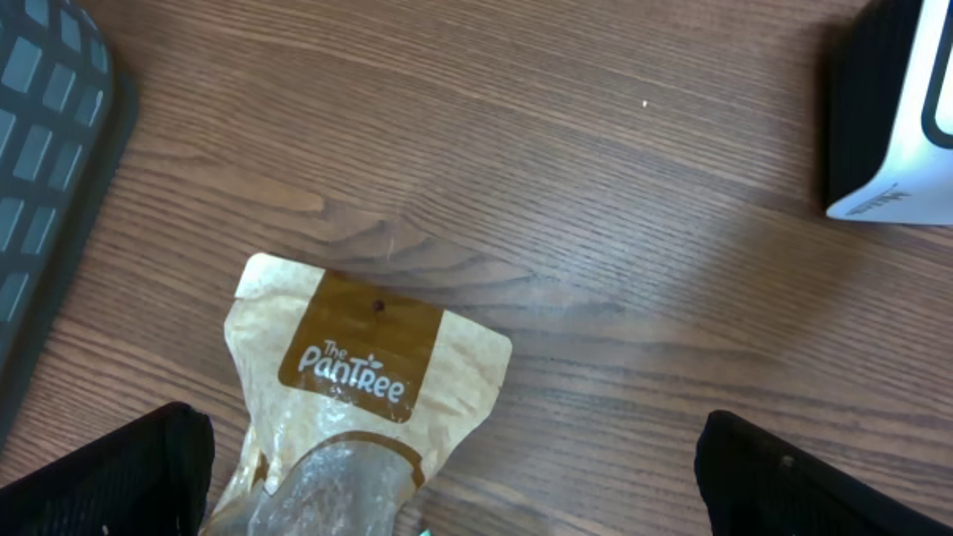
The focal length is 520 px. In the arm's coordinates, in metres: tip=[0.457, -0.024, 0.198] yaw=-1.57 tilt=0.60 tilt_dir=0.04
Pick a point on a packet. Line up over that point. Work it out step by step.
Packet: at (372, 370)
Spot straight below the gripper: (455, 365)
Offset right in the picture ≈ -0.041 m
Offset up in the picture ≈ -0.002 m
Picture right, in the arm's axes = (cos(yaw), sin(yaw)) = (cos(-1.57), sin(-1.57)) = (0.001, -1.000)
Picture up, in the arm's axes = (-sin(yaw), cos(yaw)) = (1.000, 0.001)
Move = offset right × picture right + offset up × picture up = -0.041 × (0.001, -1.000) + (-0.002) × (1.000, 0.001) = (-0.002, 0.041) m
Goal = tip + move = (0.457, -0.024) + (-0.002, 0.041) = (0.455, 0.017) m
Length of the move = √((-0.002)² + 0.041²) = 0.041 m
Already lined up (within 0.02 m)? 0.041 ≥ 0.02, so no
